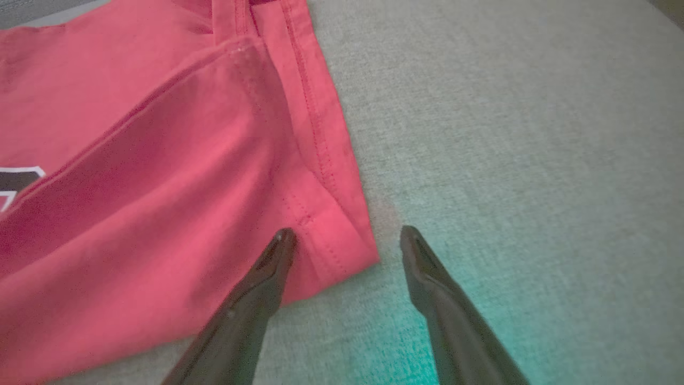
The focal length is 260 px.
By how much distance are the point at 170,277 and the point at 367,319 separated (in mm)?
75

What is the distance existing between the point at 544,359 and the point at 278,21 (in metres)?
0.212

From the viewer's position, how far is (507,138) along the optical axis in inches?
5.07

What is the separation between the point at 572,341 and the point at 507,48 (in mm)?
159

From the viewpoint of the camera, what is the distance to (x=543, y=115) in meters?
0.134

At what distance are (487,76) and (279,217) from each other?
137 mm

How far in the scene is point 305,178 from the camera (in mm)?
112

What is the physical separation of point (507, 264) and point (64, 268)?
171 mm

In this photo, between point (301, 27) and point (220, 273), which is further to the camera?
point (301, 27)

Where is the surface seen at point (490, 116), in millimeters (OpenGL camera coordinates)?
(76, 50, -134)

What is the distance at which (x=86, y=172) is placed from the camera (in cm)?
9.4

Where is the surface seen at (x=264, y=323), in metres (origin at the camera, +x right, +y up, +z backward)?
(-0.023, -0.032, -0.078)

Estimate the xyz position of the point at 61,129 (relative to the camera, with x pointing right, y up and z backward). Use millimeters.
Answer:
(-143, 43, -127)

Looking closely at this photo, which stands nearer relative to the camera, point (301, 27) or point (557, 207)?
point (557, 207)

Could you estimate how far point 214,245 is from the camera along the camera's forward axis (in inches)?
3.79

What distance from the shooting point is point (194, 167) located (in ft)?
0.331

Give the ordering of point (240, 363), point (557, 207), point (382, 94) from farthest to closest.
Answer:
1. point (382, 94)
2. point (557, 207)
3. point (240, 363)

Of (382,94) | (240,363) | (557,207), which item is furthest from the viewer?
(382,94)

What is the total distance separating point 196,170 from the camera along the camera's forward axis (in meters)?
0.100

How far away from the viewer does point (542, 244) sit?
11.1 centimetres

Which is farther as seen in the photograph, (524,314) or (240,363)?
(524,314)

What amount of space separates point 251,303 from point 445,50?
16.8 cm

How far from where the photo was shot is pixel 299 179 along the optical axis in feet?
0.366
